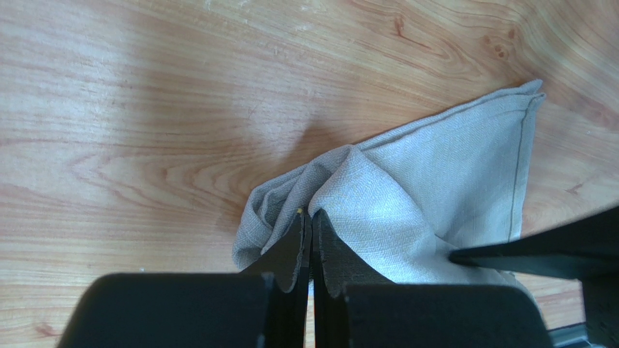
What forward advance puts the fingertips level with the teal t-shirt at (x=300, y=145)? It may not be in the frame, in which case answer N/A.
N/A
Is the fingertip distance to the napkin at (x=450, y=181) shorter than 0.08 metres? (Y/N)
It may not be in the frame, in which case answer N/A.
N.
